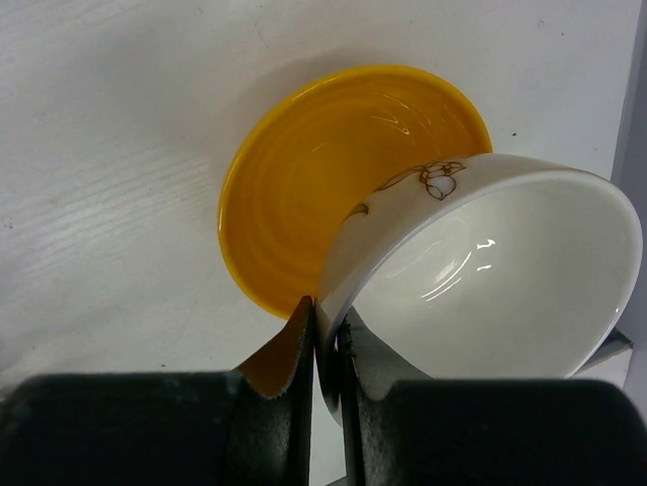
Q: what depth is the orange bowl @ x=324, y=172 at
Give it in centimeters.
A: 19.7 centimetres
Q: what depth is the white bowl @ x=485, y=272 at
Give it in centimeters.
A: 17.1 centimetres
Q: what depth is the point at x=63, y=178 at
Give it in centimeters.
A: 17.0 centimetres
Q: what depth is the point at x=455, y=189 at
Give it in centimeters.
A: 10.5 centimetres
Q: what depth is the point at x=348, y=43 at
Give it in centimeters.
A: 17.5 centimetres
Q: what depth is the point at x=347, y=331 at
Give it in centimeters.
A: 10.8 centimetres
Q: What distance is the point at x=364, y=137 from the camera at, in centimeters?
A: 19.2 centimetres
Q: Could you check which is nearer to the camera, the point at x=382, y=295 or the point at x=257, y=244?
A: The point at x=382, y=295
